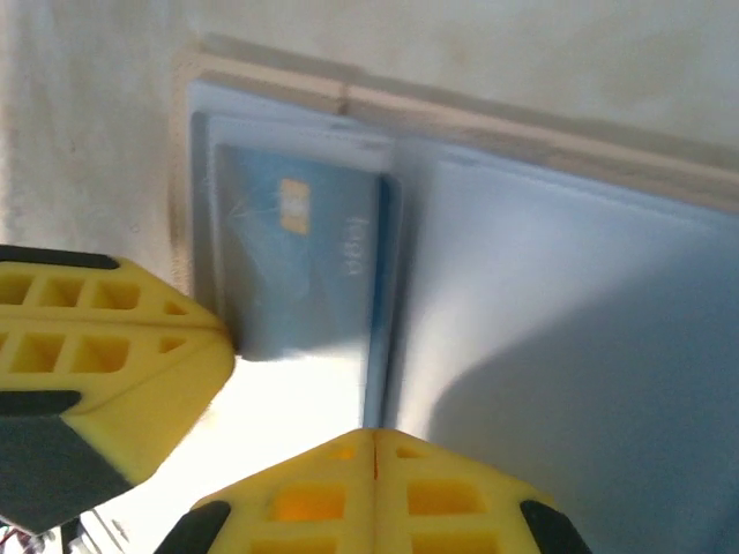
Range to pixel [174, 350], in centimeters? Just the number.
10.8
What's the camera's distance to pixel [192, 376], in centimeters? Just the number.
11.1
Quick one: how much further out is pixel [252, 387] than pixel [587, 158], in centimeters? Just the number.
6.6
